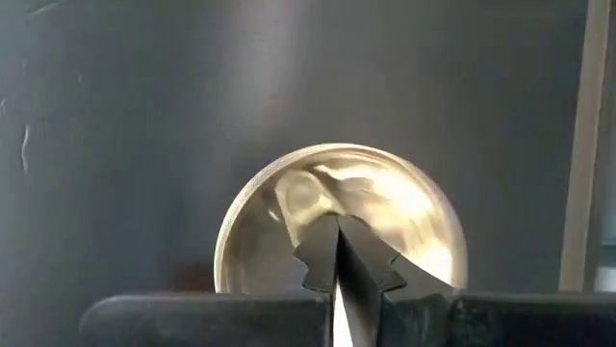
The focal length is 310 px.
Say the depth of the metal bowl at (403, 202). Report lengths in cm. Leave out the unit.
10.7
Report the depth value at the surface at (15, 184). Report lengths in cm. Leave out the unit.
13.1
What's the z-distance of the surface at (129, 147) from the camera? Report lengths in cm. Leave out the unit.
13.8
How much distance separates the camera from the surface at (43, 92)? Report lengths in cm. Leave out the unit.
13.2
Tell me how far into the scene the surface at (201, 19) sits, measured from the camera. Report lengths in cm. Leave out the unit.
14.2
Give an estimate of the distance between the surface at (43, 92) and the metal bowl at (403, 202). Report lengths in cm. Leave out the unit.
15.5
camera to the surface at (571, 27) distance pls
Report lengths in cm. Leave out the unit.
17.7
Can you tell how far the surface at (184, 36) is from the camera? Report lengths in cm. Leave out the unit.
14.1
